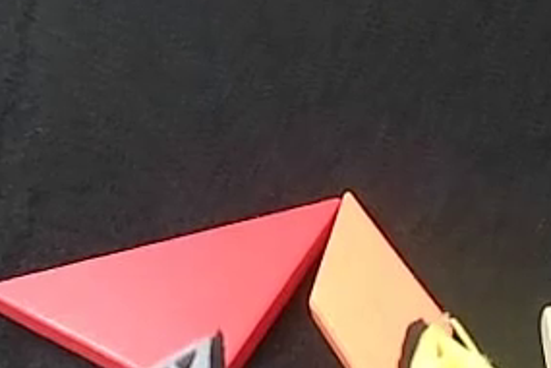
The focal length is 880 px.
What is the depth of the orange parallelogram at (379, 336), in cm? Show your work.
Physical span ≈ 2.6 cm
Edge pixels: (341, 361), (434, 301)
Span in the image = √((434 − 341)² + (361 − 301)²) = 111 px
Depth = focal length × physical span ÷ span in the image = 880 × 2.6 ÷ 111 = 20.6 cm
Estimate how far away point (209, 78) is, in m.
0.27
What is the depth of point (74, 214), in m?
0.24
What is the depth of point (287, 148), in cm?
24.6
